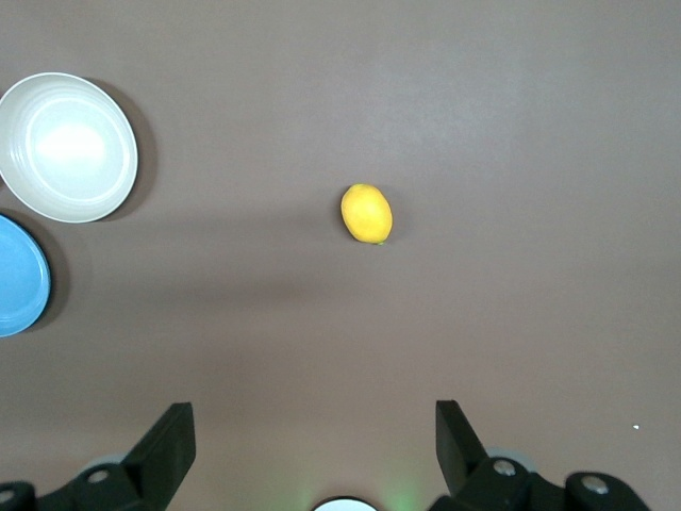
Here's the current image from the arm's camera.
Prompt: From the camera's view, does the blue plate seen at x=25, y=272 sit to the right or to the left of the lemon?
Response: Left

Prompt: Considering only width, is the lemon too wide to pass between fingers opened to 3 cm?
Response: Yes

